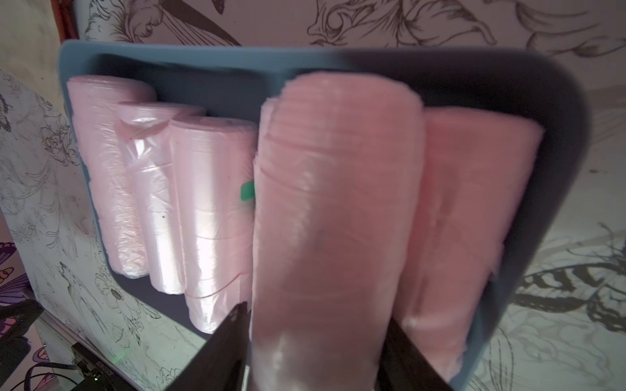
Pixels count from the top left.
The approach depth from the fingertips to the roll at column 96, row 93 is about 0.080 m.
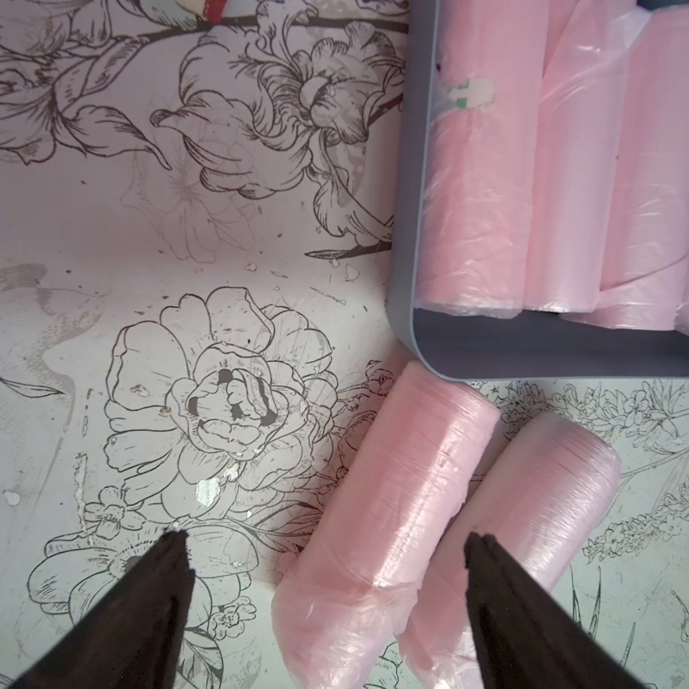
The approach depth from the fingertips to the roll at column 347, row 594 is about 0.036 m.
